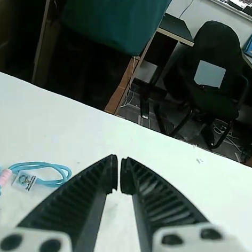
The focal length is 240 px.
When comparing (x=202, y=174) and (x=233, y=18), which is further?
(x=233, y=18)

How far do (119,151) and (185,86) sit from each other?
5.713 feet

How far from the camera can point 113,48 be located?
1.16m

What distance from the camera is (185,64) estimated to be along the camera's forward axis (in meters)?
2.28

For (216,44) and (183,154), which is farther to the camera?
(216,44)

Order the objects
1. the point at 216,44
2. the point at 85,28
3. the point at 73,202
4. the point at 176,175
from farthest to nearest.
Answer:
the point at 216,44 > the point at 85,28 > the point at 176,175 > the point at 73,202

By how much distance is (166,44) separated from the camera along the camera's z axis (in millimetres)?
2163

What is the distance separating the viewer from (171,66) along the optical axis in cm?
241.3

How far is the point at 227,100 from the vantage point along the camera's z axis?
2.25m

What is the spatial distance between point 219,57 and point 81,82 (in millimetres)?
1532

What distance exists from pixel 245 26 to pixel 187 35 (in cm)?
91.0

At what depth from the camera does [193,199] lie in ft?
1.67

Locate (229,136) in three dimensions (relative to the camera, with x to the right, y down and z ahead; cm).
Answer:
(120.3, 12.7, 275.4)

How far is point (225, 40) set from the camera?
7.280 feet

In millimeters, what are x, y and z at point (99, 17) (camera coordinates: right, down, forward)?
(-111, -460, 1020)

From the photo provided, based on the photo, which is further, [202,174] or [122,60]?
[122,60]

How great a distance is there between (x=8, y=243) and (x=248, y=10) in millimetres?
2858

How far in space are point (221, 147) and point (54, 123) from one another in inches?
89.92

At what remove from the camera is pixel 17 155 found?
1.372 ft

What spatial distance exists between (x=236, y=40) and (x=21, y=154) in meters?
2.34

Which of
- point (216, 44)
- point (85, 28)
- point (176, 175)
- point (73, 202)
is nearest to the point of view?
point (73, 202)

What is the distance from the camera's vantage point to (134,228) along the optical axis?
1.317 feet

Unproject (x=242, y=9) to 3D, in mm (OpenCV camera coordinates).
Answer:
(1152, -1153, 2358)
